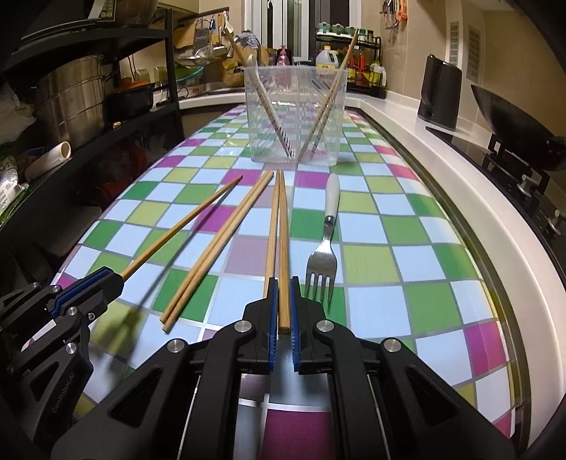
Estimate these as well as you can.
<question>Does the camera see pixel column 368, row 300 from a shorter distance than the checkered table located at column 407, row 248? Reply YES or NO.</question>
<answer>YES.</answer>
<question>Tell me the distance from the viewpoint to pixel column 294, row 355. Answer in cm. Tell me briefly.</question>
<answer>Close to 7.0 cm.</answer>
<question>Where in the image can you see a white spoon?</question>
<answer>This photo doesn't show any white spoon.</answer>
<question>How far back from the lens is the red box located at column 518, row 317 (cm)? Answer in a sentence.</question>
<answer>I can't see the red box here.</answer>
